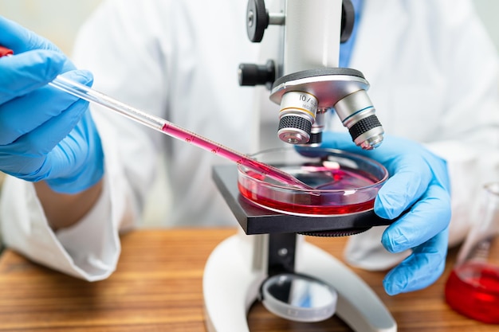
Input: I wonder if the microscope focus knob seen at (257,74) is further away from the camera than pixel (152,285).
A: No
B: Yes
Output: A
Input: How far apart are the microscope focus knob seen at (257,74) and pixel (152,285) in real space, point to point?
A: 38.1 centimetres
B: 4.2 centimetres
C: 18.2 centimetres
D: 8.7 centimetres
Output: C
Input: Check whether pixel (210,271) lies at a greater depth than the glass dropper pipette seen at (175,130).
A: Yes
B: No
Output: A
